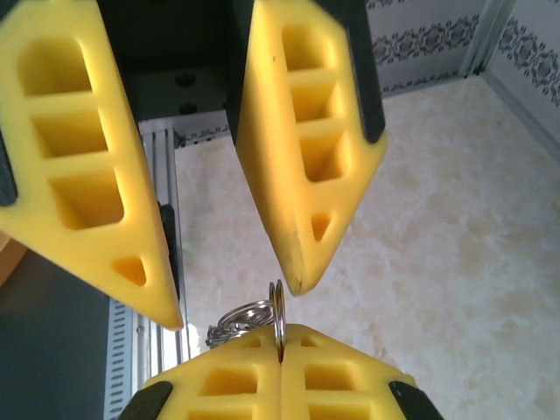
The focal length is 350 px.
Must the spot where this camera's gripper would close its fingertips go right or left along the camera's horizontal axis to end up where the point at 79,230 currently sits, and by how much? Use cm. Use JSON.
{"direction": "left", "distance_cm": 3.7}

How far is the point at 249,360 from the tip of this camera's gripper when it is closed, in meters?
0.023

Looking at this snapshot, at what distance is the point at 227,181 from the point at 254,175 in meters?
0.601

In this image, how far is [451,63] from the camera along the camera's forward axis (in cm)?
81.5

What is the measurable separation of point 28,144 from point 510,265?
24.90 inches

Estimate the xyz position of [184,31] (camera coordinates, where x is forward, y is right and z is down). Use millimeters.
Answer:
(96, -27, -51)

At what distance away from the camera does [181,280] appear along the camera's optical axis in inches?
23.03

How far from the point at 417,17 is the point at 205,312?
707 mm

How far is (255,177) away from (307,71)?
1.33 inches

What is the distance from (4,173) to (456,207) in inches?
25.50

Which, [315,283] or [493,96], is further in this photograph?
[493,96]

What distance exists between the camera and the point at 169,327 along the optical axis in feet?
0.223

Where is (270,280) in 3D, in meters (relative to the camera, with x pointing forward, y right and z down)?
(0.568, -0.016, 0.110)

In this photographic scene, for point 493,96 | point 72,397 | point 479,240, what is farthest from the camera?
point 493,96

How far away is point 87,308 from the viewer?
0.577 m

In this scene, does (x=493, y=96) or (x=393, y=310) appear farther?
(x=493, y=96)

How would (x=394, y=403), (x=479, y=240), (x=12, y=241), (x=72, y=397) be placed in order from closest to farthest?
(x=394, y=403), (x=72, y=397), (x=479, y=240), (x=12, y=241)

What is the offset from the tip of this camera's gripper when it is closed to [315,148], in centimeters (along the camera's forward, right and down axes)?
(-1.5, 0.7, -5.0)

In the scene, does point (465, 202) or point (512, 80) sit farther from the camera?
point (512, 80)

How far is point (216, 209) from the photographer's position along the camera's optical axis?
2.152ft

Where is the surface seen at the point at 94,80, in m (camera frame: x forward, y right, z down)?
(0.062, -0.034, -0.024)

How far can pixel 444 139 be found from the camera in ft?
2.242

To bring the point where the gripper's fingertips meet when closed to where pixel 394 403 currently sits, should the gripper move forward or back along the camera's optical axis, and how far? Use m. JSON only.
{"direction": "back", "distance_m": 0.036}

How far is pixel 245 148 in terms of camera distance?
0.335ft

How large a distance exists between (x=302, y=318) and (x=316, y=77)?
0.494 meters

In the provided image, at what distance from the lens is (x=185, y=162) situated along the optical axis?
2.391 ft

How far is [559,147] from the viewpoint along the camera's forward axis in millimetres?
642
